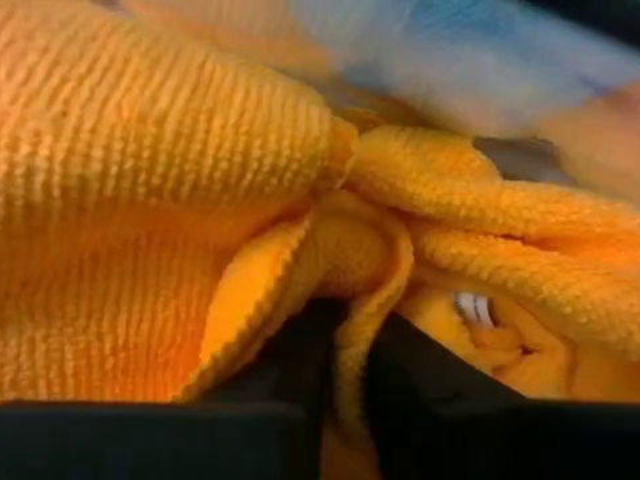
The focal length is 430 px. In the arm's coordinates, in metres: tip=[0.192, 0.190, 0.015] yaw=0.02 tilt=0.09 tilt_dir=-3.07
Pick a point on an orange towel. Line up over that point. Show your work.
Orange towel: pixel (343, 288)
Going straight down, the gripper lands at: (346, 318)
Offset right in the picture ≈ -0.001 m
Offset up in the picture ≈ 0.016 m
Picture right, in the arm's axes = (cos(yaw), sin(yaw)) = (cos(0.02), sin(0.02)) = (1.000, 0.020)
Picture up, in the arm's axes = (-sin(yaw), cos(yaw)) = (-0.020, 1.000)
Move = offset right × picture right + offset up × picture up = -0.001 × (1.000, 0.020) + 0.016 × (-0.020, 1.000) = (-0.001, 0.016) m
Goal = tip + move = (0.192, 0.190) + (-0.001, 0.016) = (0.191, 0.206) m
Distance to move = √((-0.001)² + 0.016²) = 0.016 m
Lined up already (within 0.02 m)? 0.016 < 0.02, so yes
